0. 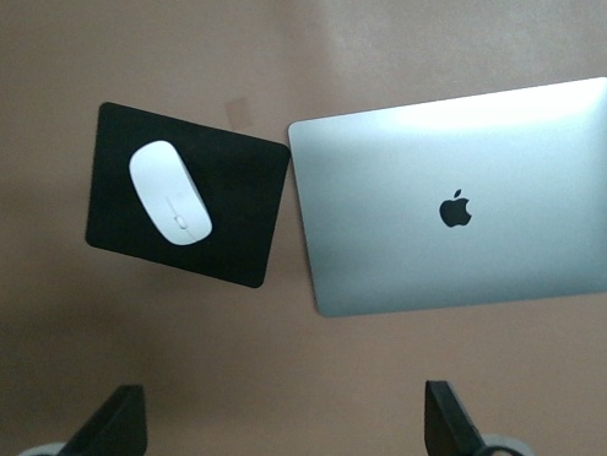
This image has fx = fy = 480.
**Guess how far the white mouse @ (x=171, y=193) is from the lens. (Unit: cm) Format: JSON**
{"value_cm": 48.6}

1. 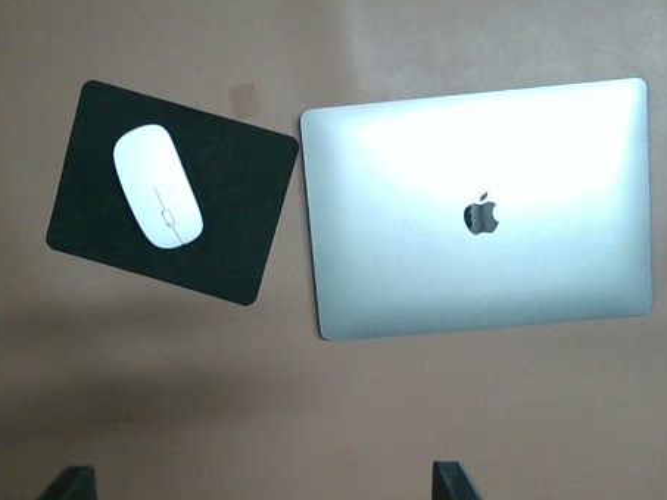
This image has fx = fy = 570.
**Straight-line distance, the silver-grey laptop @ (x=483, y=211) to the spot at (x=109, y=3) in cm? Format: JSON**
{"value_cm": 38.5}

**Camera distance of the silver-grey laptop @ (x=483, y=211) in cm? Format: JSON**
{"value_cm": 51.9}

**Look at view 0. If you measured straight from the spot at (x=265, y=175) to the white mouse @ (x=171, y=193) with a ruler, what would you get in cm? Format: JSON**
{"value_cm": 9.7}

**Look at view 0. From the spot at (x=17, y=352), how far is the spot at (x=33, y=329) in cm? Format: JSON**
{"value_cm": 4.3}

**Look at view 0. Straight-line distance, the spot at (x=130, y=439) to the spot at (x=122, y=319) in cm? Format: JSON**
{"value_cm": 45.5}

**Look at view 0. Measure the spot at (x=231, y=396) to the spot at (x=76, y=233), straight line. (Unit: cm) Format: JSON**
{"value_cm": 26.0}

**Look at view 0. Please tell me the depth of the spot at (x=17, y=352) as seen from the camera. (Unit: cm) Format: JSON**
{"value_cm": 59.8}

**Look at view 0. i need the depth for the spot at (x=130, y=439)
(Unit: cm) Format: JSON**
{"value_cm": 14.1}

